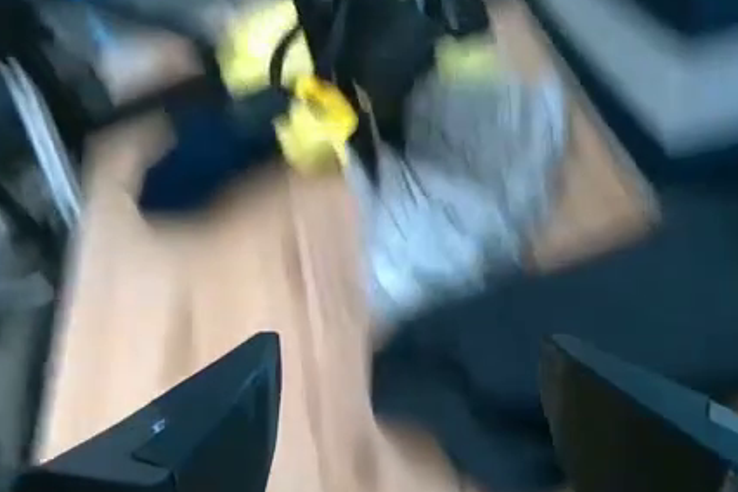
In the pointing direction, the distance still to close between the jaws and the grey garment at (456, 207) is 31.8 cm.
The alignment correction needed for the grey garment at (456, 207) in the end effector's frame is 5.6 cm right and 5.6 cm down.
